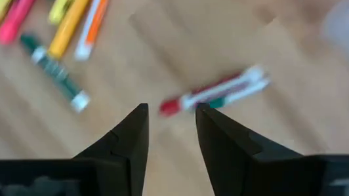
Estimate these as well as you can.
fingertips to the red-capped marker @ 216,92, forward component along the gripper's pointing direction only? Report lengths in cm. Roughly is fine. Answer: 14 cm
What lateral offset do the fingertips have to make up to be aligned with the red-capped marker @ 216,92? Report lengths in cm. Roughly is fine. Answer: right by 6 cm
